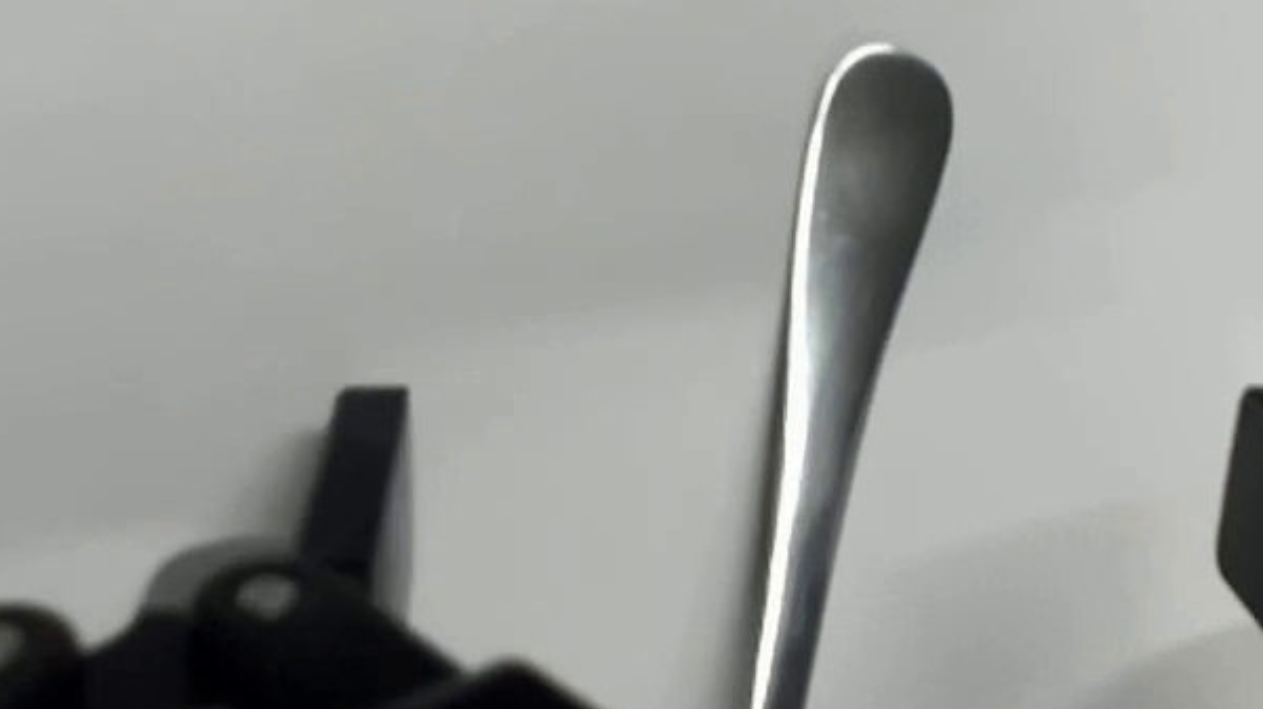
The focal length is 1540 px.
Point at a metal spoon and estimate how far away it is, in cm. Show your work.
Pixel: (851, 289)
Opposite edges: (751, 643), (902, 51)
Span in the image = sqrt((902 - 751)^2 + (643 - 51)^2) = 611 px
True span: about 7.6 cm
Depth = focal length * true span / span in the image = 1540 * 7.6 / 611 = 19.2 cm
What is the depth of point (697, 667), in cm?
17.6
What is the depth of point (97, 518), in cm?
15.6
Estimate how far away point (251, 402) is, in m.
0.163
